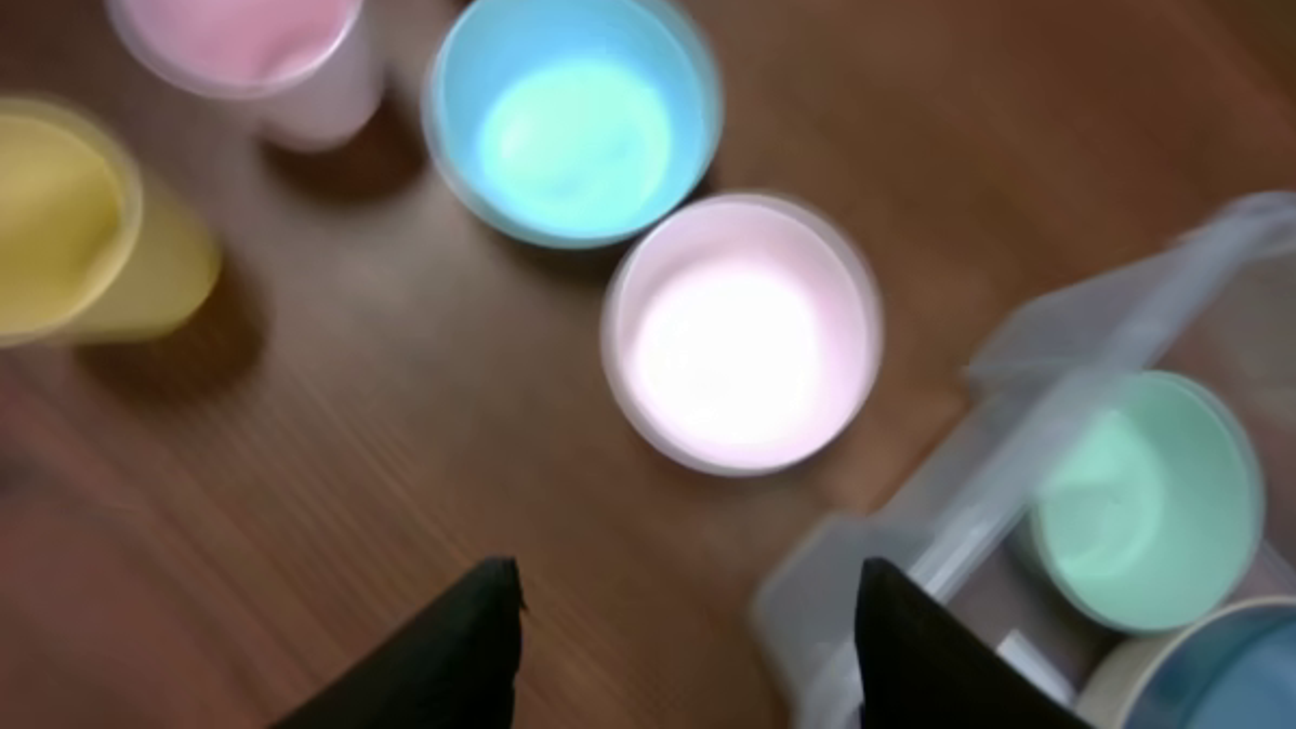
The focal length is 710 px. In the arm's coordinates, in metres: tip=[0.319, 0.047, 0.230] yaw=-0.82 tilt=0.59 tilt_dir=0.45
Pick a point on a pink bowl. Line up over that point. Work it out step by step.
Pink bowl: pixel (743, 336)
Where the gripper would land: (589, 464)
Gap right in the image ≈ 0.074 m
Gap up in the image ≈ 0.063 m
Image right, in the arm's axes = (cos(yaw), sin(yaw)) = (cos(-0.82), sin(-0.82)) = (0.682, -0.731)
Image up, in the arm's axes = (-sin(yaw), cos(yaw)) = (0.731, 0.682)
Move = gap right × image right + gap up × image up = 0.074 × (0.682, -0.731) + 0.063 × (0.731, 0.682) = (0.097, -0.011) m
Goal = tip + move = (0.319, 0.047) + (0.097, -0.011) = (0.416, 0.036) m
Length of the move = √(0.097² + (-0.011)²) = 0.098 m
Lined up already (within 0.02 m)? 0.098 ≥ 0.02, so no
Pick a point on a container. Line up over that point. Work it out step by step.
Container: pixel (1247, 314)
Where the gripper would land: (589, 464)
Gap right in the image ≈ 0.270 m
Gap up in the image ≈ 0.068 m
Image right, in the arm's axes = (cos(yaw), sin(yaw)) = (cos(-0.82), sin(-0.82)) = (0.682, -0.731)
Image up, in the arm's axes = (-sin(yaw), cos(yaw)) = (0.731, 0.682)
Move = gap right × image right + gap up × image up = 0.270 × (0.682, -0.731) + 0.068 × (0.731, 0.682) = (0.234, -0.151) m
Goal = tip + move = (0.319, 0.047) + (0.234, -0.151) = (0.553, -0.104) m
Length of the move = √(0.234² + (-0.151)²) = 0.278 m
Lined up already (within 0.02 m)? 0.278 ≥ 0.02, so no
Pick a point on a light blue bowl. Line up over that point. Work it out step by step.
Light blue bowl: pixel (574, 87)
Where the gripper would land: (589, 464)
Gap right in the image ≈ -0.012 m
Gap up in the image ≈ 0.185 m
Image right, in the arm's axes = (cos(yaw), sin(yaw)) = (cos(-0.82), sin(-0.82)) = (0.682, -0.731)
Image up, in the arm's axes = (-sin(yaw), cos(yaw)) = (0.731, 0.682)
Move = gap right × image right + gap up × image up = -0.012 × (0.682, -0.731) + 0.185 × (0.731, 0.682) = (0.127, 0.135) m
Goal = tip + move = (0.319, 0.047) + (0.127, 0.135) = (0.446, 0.182) m
Length of the move = √(0.127² + 0.135²) = 0.185 m
Lined up already (within 0.02 m)? 0.185 ≥ 0.02, so no
